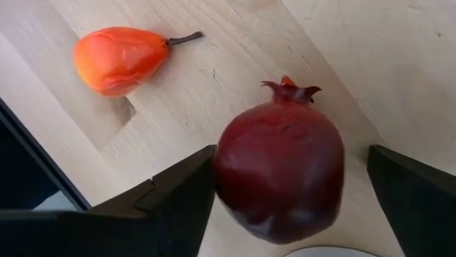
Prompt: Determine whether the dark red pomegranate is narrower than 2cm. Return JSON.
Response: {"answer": false}

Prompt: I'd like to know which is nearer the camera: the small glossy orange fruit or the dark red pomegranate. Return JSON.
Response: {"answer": "dark red pomegranate"}

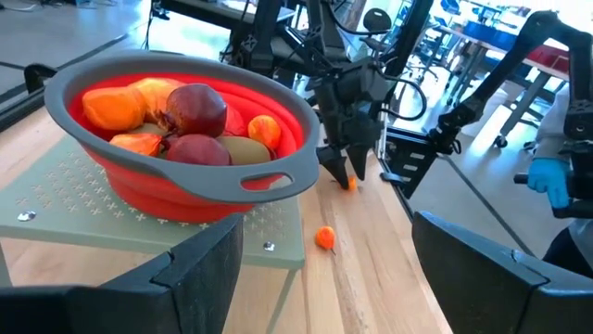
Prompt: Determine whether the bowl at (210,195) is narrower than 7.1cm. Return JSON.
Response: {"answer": false}

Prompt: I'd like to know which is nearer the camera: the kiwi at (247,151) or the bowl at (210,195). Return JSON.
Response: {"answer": "bowl"}

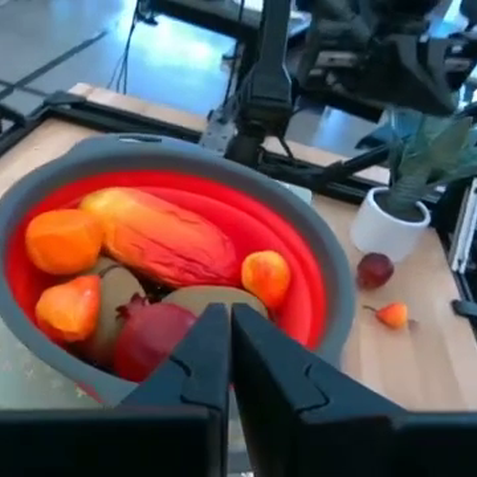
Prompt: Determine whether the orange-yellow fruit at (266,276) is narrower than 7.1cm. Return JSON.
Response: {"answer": true}

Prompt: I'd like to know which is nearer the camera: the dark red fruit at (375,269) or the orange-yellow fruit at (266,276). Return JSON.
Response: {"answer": "orange-yellow fruit"}

